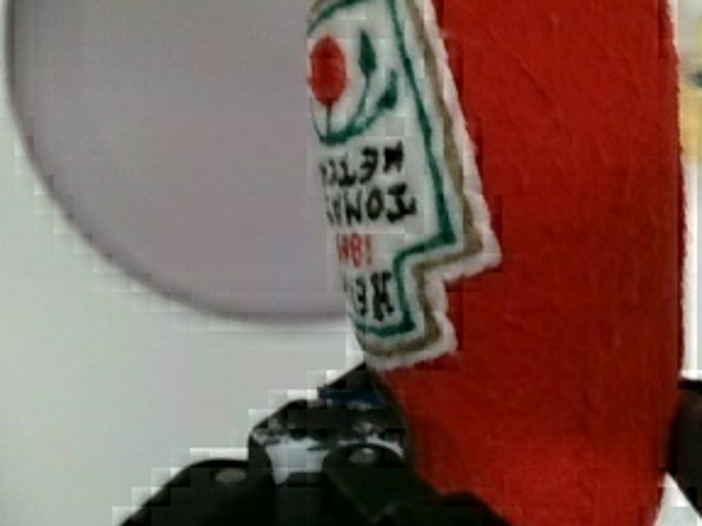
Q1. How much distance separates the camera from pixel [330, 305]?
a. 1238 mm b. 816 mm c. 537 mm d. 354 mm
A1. d

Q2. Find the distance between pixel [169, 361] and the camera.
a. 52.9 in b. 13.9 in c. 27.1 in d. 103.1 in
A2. b

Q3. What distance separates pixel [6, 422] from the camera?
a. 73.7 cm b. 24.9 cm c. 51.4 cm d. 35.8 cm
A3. d

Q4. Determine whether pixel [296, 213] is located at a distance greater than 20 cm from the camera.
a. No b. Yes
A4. b

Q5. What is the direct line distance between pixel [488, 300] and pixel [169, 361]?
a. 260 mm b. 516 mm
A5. a

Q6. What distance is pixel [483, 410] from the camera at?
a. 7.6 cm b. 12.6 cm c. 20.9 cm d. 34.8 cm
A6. b

